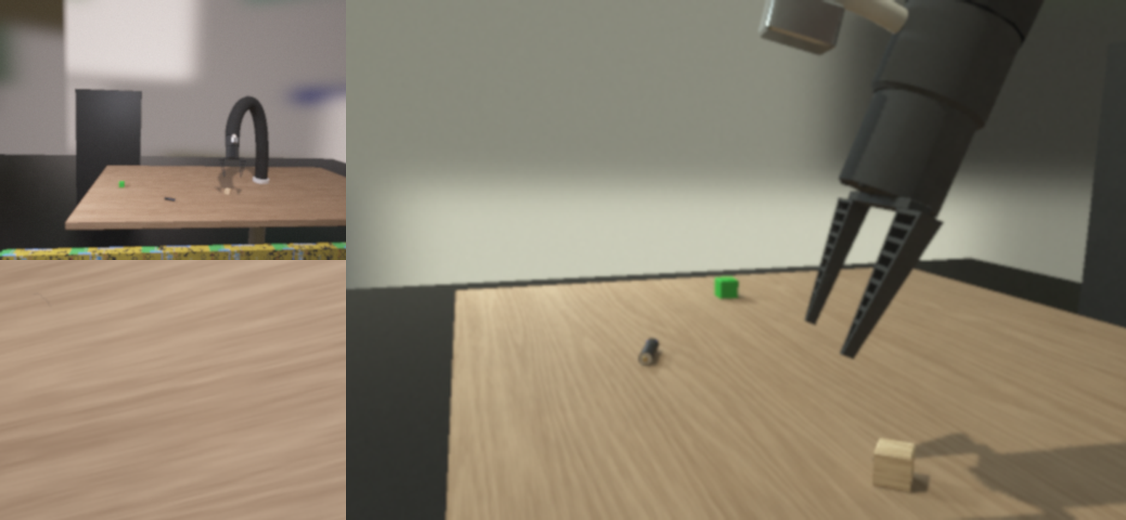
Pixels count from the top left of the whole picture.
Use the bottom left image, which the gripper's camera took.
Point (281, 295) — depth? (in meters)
0.277 meters.

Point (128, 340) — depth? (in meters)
0.272 meters.

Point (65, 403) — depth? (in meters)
0.267 meters.

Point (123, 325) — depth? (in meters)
0.273 meters.

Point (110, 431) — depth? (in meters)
0.266 meters.

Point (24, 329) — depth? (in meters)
0.272 meters.

